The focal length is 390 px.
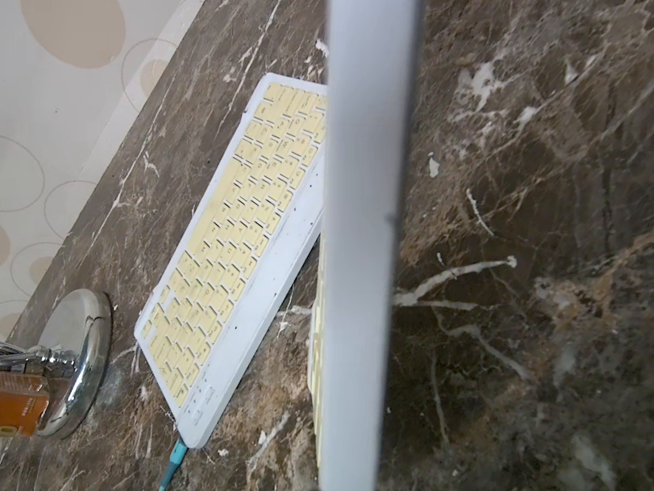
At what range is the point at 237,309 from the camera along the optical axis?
0.872 ft

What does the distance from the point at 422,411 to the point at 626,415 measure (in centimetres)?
7.5

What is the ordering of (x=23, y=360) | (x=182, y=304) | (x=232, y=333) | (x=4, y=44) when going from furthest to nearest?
1. (x=4, y=44)
2. (x=23, y=360)
3. (x=182, y=304)
4. (x=232, y=333)

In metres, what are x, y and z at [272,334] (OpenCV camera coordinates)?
(-0.035, 0.054, 0.244)

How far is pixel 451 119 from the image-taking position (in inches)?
8.28

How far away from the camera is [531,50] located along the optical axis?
19.3 cm

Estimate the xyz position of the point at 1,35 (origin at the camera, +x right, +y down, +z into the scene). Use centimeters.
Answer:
(-38.0, -22.5, 48.9)

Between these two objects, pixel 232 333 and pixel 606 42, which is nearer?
pixel 606 42

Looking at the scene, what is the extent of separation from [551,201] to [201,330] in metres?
0.239

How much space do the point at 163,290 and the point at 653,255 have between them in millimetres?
336

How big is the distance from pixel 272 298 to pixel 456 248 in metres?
0.120

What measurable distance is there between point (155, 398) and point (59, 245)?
17.59 inches

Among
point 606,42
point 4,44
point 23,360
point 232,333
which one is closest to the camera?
point 606,42

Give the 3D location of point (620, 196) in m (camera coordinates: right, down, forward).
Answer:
(0.114, -0.017, 0.146)

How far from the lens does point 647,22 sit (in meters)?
0.163

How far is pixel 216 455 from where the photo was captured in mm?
240

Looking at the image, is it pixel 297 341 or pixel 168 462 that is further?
pixel 168 462

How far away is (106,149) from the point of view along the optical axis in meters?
0.592

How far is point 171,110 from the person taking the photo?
47.8cm

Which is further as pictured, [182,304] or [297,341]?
[182,304]

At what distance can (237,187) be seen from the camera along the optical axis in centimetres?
31.7

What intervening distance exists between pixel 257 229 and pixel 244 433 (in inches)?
5.04

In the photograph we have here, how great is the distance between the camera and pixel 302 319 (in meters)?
0.231
